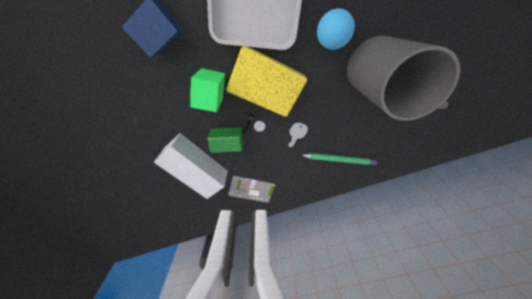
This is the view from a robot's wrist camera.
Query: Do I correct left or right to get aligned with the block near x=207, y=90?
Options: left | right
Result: left
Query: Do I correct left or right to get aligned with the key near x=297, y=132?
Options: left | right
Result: right
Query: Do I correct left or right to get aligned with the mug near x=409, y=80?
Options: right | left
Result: right
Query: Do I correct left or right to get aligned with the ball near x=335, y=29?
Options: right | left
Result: right
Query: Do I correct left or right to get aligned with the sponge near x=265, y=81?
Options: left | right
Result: right
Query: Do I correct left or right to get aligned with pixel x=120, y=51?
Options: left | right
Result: left
